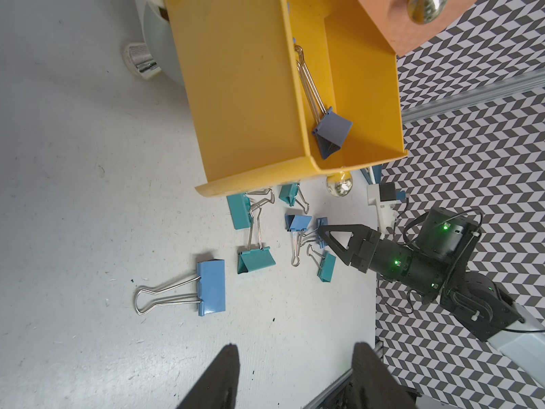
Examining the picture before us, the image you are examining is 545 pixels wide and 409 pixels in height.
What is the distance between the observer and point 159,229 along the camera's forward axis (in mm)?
218

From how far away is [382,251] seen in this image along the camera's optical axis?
0.345 m

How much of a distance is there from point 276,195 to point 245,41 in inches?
10.11

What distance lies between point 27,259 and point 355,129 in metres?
0.317

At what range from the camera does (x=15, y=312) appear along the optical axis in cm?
14.8

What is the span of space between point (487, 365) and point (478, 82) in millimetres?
738

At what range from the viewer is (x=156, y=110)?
224mm

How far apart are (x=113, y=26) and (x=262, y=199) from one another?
217 mm

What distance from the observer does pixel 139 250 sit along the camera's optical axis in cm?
20.3

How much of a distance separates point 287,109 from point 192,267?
19.7 centimetres

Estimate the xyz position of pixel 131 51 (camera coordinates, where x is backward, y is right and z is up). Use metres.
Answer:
(-0.198, -0.114, 0.116)

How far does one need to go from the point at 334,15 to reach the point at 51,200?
0.320 metres

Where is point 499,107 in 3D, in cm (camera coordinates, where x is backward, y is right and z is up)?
(-64.9, 65.8, 26.5)

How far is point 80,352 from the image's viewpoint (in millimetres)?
168

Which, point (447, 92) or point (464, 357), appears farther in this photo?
point (447, 92)

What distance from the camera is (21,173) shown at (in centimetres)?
15.6

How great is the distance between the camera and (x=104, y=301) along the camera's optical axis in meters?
0.182

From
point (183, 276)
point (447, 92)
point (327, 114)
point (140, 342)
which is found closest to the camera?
point (140, 342)

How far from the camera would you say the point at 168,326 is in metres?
0.217

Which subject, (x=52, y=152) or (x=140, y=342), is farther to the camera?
(x=140, y=342)

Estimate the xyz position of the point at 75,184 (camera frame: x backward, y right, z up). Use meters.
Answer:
(-0.175, -0.144, 0.013)

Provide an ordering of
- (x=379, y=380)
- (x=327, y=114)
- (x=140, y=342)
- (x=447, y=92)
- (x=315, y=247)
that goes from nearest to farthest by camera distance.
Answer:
(x=379, y=380) < (x=140, y=342) < (x=327, y=114) < (x=315, y=247) < (x=447, y=92)
